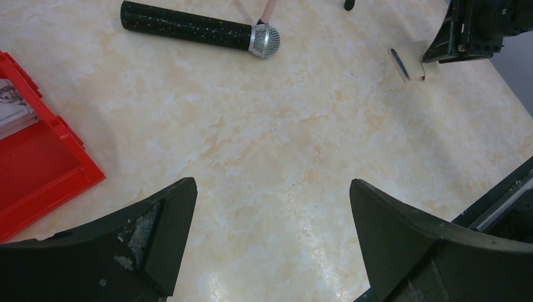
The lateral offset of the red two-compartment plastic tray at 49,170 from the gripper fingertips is 0.264 m to the left.
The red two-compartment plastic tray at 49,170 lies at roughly 0.319 m from the camera.
